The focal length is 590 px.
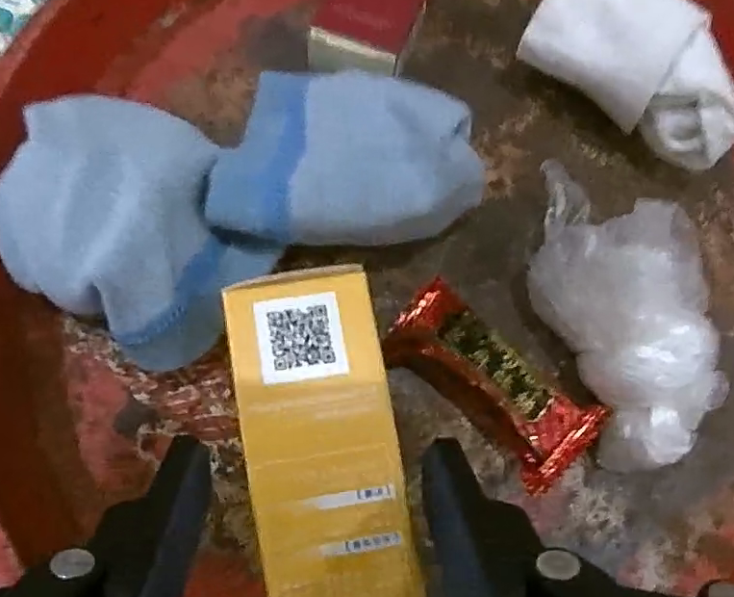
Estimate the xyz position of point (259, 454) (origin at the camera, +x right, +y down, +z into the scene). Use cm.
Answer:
(-2.1, 3.0, 11.1)

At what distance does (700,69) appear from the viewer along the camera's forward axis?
160 mm

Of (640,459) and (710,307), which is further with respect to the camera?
(710,307)

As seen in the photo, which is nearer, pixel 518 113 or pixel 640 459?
pixel 640 459

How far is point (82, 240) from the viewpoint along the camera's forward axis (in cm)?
12.3

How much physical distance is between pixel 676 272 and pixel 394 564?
105 millimetres

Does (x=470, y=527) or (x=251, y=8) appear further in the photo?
(x=251, y=8)

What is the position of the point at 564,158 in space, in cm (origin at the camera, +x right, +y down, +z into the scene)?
(7.1, -4.9, 19.8)

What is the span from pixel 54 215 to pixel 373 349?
81 millimetres

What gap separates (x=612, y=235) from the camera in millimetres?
149

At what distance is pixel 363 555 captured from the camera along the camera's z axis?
4.20 inches

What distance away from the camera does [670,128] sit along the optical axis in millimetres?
175

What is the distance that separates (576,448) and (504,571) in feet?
0.28

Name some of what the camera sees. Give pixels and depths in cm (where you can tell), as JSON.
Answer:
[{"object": "white rolled sock", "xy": [642, 51], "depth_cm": 16.3}, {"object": "red snack wrapper", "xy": [493, 379], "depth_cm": 15.2}, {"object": "yellow box", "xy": [324, 476], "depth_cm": 11.1}, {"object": "clear plastic bag", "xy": [631, 322]}]

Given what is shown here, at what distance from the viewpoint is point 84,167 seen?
12.8 centimetres

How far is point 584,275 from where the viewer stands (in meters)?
0.15

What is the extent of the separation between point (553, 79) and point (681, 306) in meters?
0.11

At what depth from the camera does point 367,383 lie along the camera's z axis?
0.12 meters
